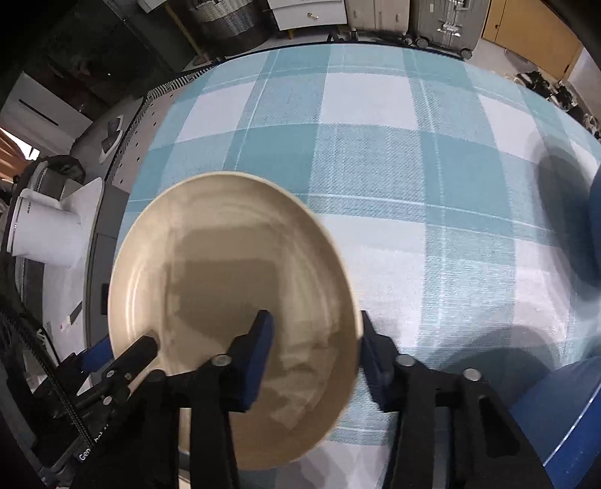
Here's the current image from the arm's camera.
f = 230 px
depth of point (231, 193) approximately 13.5 centimeters
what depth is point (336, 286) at approximately 12.0 centimeters
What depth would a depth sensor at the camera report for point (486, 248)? approximately 11.6 centimeters
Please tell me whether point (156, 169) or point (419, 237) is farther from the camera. point (156, 169)
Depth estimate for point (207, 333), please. approximately 13.8 centimeters
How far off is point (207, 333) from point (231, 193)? approximately 9.3 centimeters
